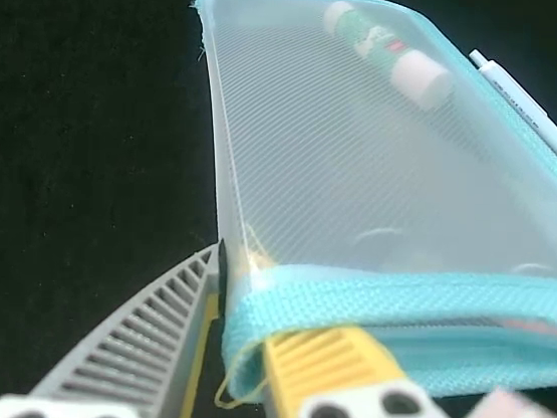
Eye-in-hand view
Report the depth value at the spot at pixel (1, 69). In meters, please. around 0.237 m
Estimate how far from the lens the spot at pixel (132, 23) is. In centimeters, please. around 24.9 cm
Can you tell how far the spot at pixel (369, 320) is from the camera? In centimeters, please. around 10.7 cm
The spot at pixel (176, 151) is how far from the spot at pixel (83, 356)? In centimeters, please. around 16.6 cm
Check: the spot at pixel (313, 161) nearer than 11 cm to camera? nope
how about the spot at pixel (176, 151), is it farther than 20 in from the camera nope
